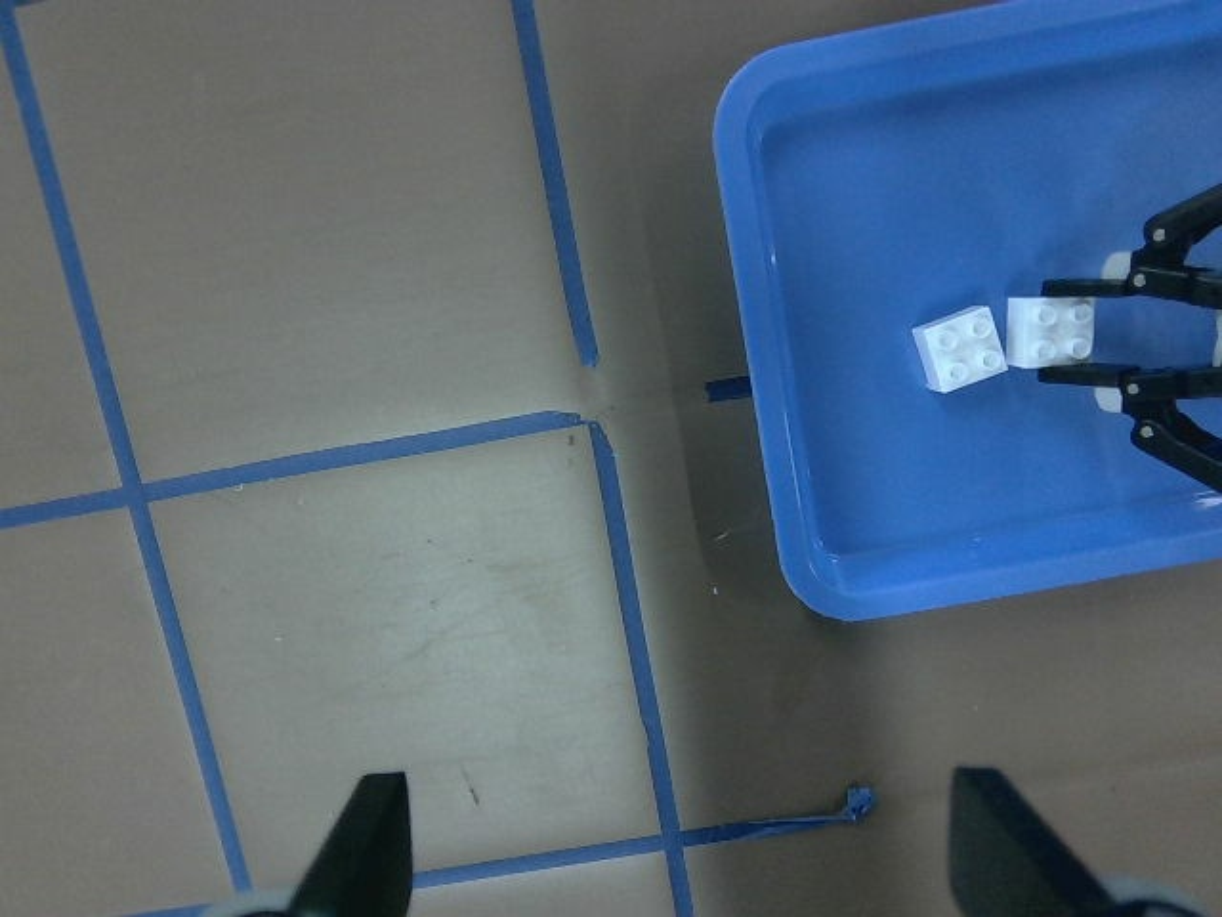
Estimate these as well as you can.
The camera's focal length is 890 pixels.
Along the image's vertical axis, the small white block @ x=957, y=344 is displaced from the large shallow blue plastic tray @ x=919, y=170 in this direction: down.
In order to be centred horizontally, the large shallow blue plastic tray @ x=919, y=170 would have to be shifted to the left.
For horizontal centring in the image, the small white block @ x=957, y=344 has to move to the left.
